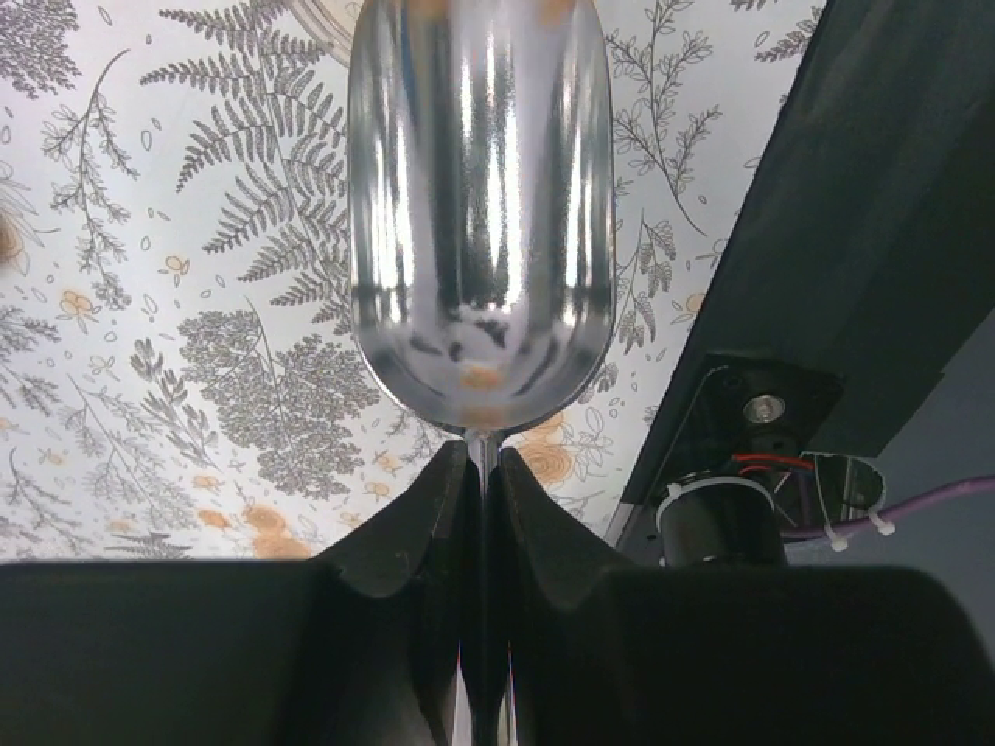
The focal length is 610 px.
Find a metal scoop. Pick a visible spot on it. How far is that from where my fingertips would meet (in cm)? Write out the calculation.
Where the fingertips would meet: pixel (479, 452), depth ≈ 14.9 cm
Metal scoop: pixel (482, 195), depth ≈ 12.1 cm
Forward = object depth − fingertip depth = 12.1 − 14.9 = -2.8 cm
Right of the fingertips ≈ 0.1 cm
Down from the fingertips ≈ -5.4 cm
Total distance = √(forward² + right² + down²) = √((-2.8)² + 0.1² + (-5.4)²) = 6.1 cm
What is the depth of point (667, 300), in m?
0.273
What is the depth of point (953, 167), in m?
0.222
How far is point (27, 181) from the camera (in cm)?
25.8
